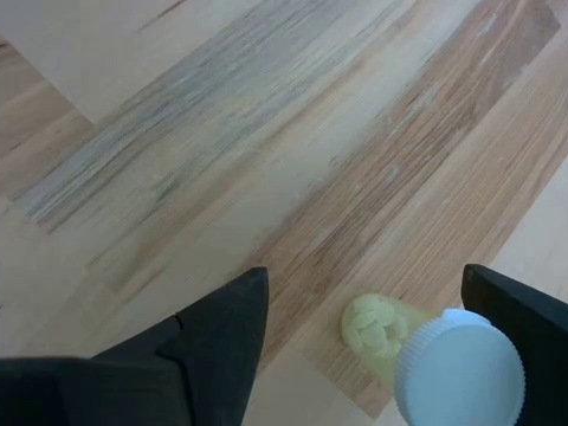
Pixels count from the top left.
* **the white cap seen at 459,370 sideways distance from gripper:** 0.014 meters right
